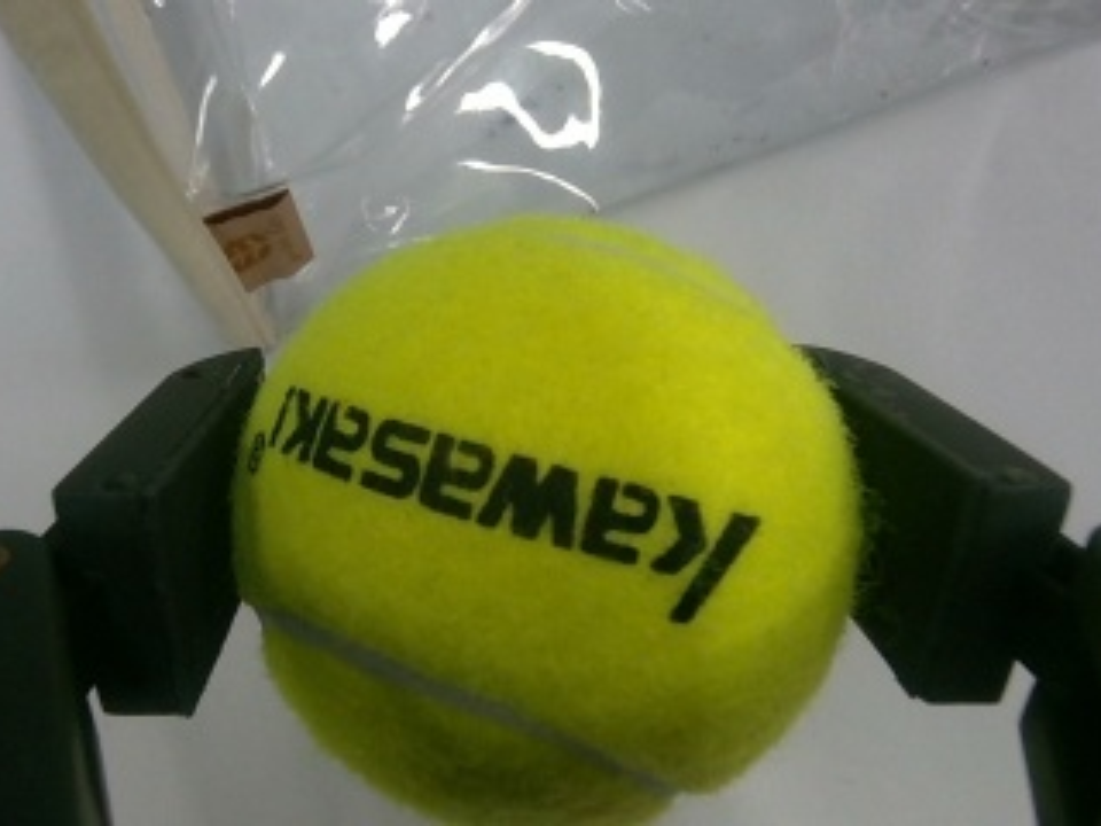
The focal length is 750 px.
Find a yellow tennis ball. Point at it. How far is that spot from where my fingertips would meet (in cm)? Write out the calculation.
Where the fingertips would meet: at (529, 456), depth: about 11.2 cm
Yellow tennis ball: at (548, 490), depth: about 6.7 cm
Forward = object depth - fingertip depth = 6.7 - 11.2 = -4.5 cm
Right of the fingertips: about -0.2 cm
Down from the fingertips: about 0.0 cm
Total distance = sqrt(forward^2 + right^2 + down^2) = sqrt((-4.5)^2 + (-0.2)^2 + 0.0^2) = 4.5 cm
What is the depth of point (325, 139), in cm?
20.4
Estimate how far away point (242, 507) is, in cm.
8.2
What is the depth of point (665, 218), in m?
0.19
